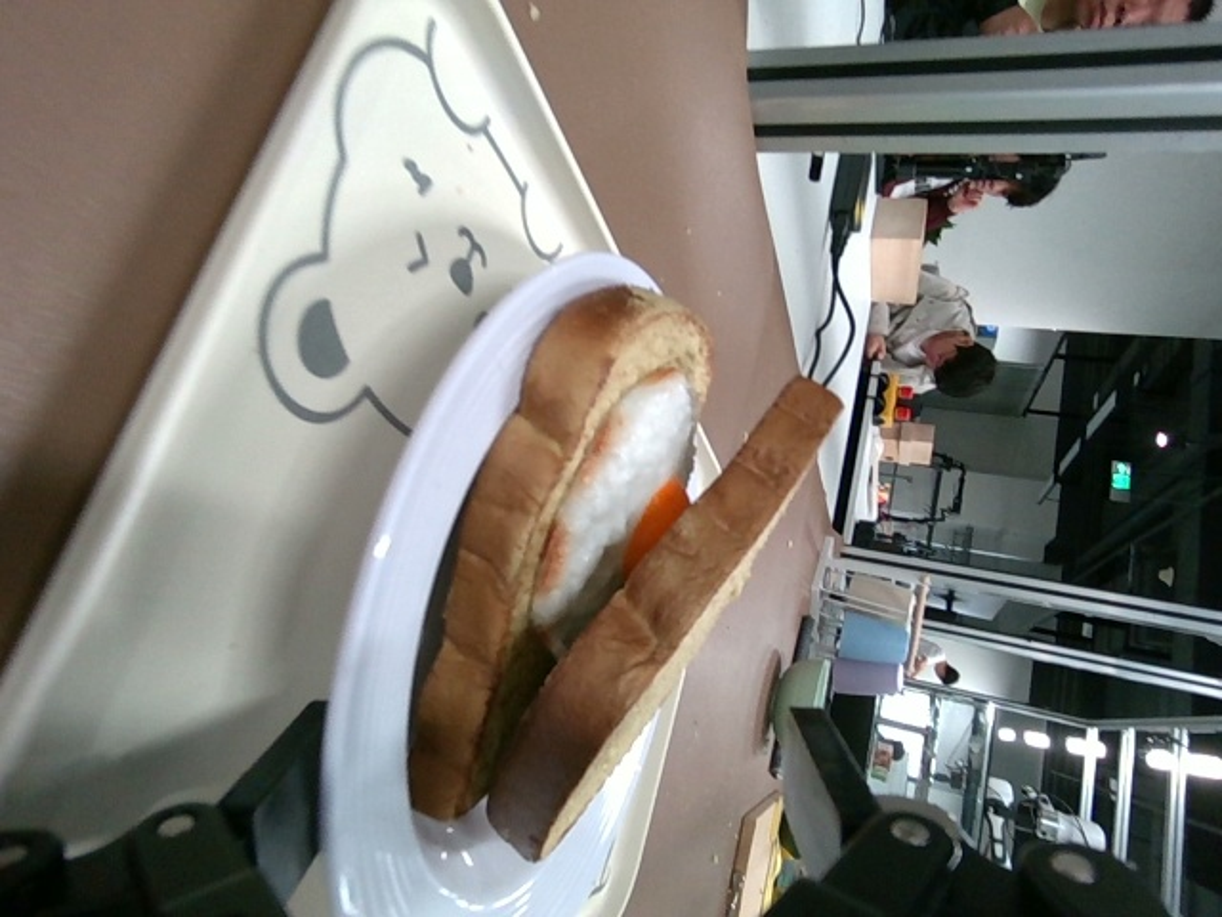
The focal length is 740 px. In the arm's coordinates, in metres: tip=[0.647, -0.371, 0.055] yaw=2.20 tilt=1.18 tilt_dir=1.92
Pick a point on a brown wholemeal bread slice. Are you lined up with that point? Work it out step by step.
Brown wholemeal bread slice: pixel (600, 696)
Where the gripper would land if lowered vertically: (554, 742)
Offset right in the image ≈ 0.009 m
Offset up in the image ≈ 0.009 m
Image right, in the arm's axes = (cos(yaw), sin(yaw)) = (cos(2.20), sin(2.20)) = (-0.589, 0.808)
Image up, in the arm's axes = (-sin(yaw), cos(yaw)) = (-0.808, -0.589)
Move = offset right · image right + offset up · image up = 0.009 · (-0.589, 0.808) + 0.009 · (-0.808, -0.589) = (-0.013, 0.002) m
New position = tip + move = (0.647, -0.371) + (-0.013, 0.002) = (0.634, -0.369) m
Distance to move = √((-0.013)² + 0.002²) = 0.013 m
Lined up (within 0.02 m)? 0.013 < 0.02, so yes
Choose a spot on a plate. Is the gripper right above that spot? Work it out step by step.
Plate: pixel (396, 860)
Where the gripper would land if lowered vertically: (554, 742)
Offset right in the image ≈ -0.030 m
Offset up in the image ≈ -0.015 m
Image right, in the arm's axes = (cos(yaw), sin(yaw)) = (cos(2.20), sin(2.20)) = (-0.589, 0.808)
Image up, in the arm's axes = (-sin(yaw), cos(yaw)) = (-0.808, -0.589)
Move = offset right · image right + offset up · image up = -0.030 · (-0.589, 0.808) + (-0.015) · (-0.808, -0.589) = (0.030, -0.015) m
New position = tip + move = (0.647, -0.371) + (0.030, -0.015) = (0.677, -0.386) m
Distance to move = √(0.030² + (-0.015)²) = 0.034 m
Lined up (within 0.02 m)? 0.034 ≥ 0.02, so no
